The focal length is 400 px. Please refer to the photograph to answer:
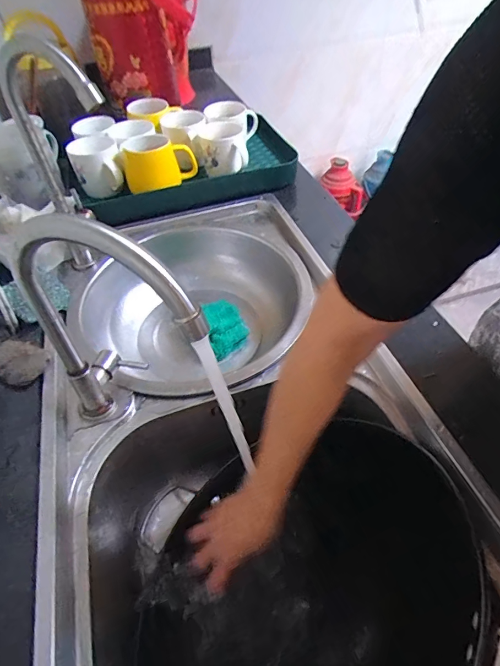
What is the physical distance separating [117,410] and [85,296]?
20.4 cm

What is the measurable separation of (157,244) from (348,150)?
4.232ft

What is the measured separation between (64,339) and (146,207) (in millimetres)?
369

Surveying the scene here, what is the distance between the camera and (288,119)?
1462 mm

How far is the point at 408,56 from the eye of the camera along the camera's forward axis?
148.7 centimetres

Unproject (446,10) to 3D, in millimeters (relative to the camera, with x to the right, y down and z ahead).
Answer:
(698, -1145, 1417)

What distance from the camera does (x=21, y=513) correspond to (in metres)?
0.372

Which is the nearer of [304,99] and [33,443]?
[33,443]

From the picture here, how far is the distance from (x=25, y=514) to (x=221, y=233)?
479 millimetres

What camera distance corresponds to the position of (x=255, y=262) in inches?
26.99

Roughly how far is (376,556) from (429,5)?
1755 mm

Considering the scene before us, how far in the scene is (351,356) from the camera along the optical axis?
0.340 m

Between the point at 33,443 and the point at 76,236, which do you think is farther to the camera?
the point at 33,443

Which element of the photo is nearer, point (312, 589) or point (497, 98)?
point (497, 98)

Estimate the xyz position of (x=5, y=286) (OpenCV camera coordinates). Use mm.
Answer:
(-353, -67, 576)

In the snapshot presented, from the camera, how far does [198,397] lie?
0.469 metres

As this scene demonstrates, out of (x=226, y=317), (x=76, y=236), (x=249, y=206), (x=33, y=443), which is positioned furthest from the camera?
(x=249, y=206)

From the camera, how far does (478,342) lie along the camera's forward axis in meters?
0.507

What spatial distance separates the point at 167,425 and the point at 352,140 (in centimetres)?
156.2

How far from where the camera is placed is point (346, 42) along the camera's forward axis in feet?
4.561

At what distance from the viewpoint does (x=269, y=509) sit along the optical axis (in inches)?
16.27

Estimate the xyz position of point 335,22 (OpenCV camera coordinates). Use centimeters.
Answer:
(28.6, -103.8, 133.6)

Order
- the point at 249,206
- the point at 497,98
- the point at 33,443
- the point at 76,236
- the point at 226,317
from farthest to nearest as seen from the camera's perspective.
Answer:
the point at 249,206 → the point at 226,317 → the point at 33,443 → the point at 76,236 → the point at 497,98
